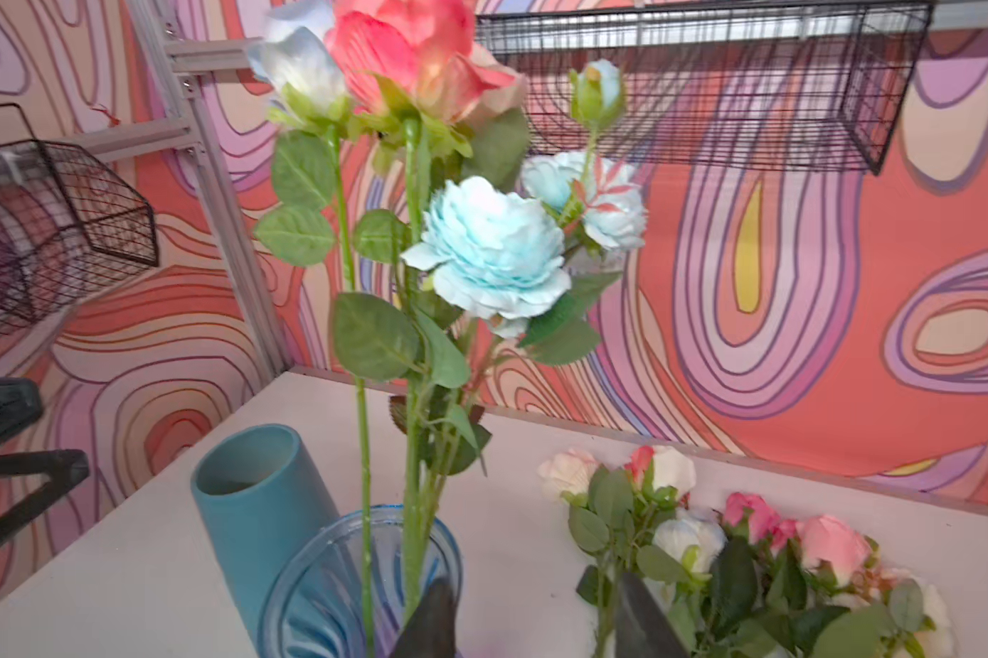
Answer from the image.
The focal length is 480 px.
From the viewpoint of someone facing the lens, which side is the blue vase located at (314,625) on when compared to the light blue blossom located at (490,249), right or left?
right
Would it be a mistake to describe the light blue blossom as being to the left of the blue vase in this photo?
yes
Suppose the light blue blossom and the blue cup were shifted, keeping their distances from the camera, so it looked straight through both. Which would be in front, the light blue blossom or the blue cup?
the light blue blossom
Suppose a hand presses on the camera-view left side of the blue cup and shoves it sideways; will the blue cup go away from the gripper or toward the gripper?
toward the gripper
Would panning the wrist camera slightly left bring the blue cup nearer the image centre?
yes
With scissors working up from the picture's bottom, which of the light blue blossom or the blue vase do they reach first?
the blue vase
